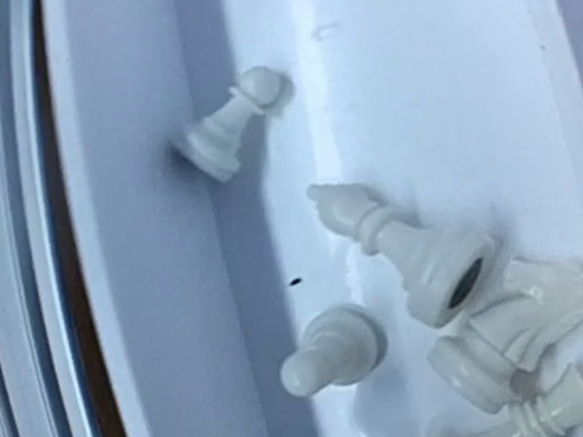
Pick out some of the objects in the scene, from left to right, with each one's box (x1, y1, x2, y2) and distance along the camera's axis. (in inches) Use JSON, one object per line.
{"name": "white chess pawn", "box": [175, 67, 287, 182], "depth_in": 4.4}
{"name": "white chess pawn", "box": [281, 304, 385, 397], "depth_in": 4.4}
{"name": "white chess pawn", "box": [307, 185, 496, 328], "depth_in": 3.9}

